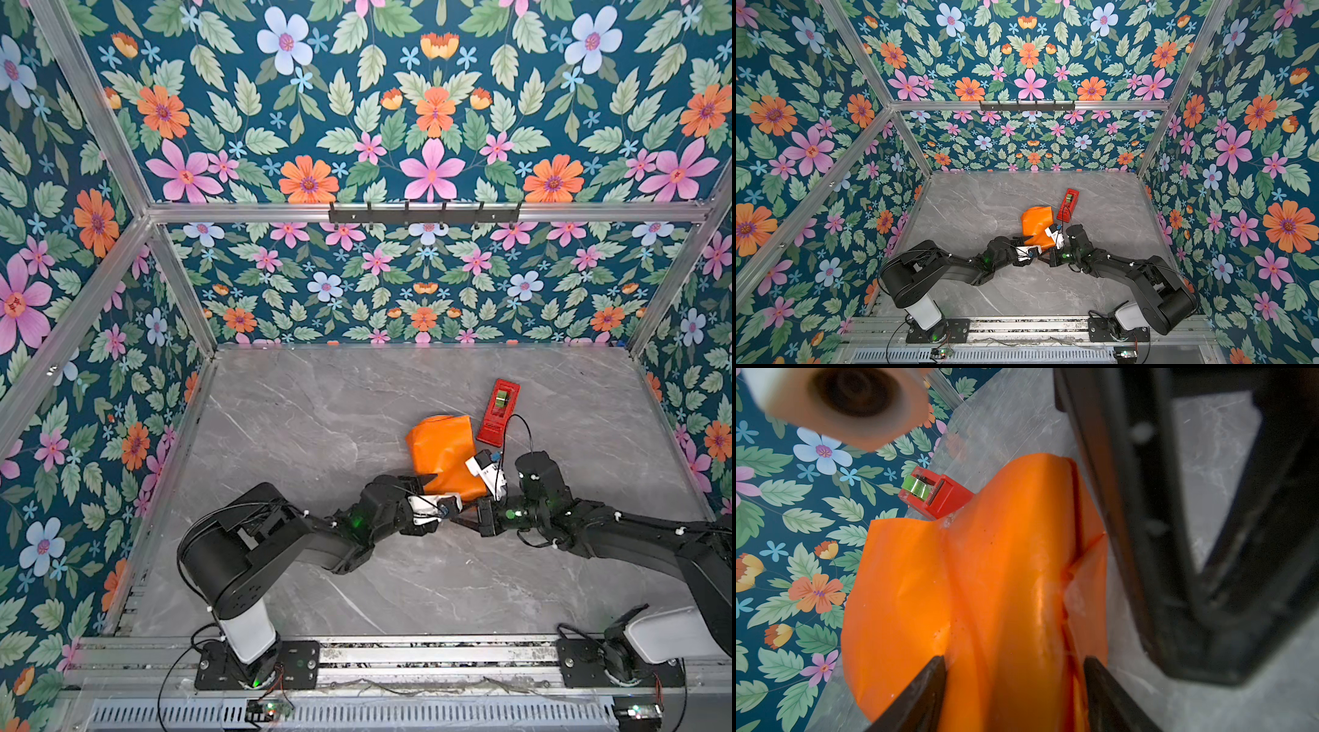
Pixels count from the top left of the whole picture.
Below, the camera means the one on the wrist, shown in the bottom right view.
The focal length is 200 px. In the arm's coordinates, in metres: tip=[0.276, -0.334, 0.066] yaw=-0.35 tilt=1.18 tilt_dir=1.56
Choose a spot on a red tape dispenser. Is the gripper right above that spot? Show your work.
Red tape dispenser: at (938, 494)
Where the gripper would land: (1013, 670)
Offset right in the picture ≈ -0.099 m
Offset up in the picture ≈ 0.172 m
Picture right, in the arm's axes = (cos(yaw), sin(yaw)) = (cos(-0.35), sin(-0.35)) = (0.939, -0.343)
Picture up, in the arm's axes = (-sin(yaw), cos(yaw)) = (0.343, 0.939)
Move = offset right × picture right + offset up × picture up = -0.099 × (0.939, -0.343) + 0.172 × (0.343, 0.939) = (-0.034, 0.195) m
Target = tip + move = (0.276, -0.334) + (-0.034, 0.195) = (0.242, -0.139) m
Distance to move = √((-0.034)² + 0.195²) = 0.198 m
Lined up (within 0.02 m)? 0.198 ≥ 0.02, so no
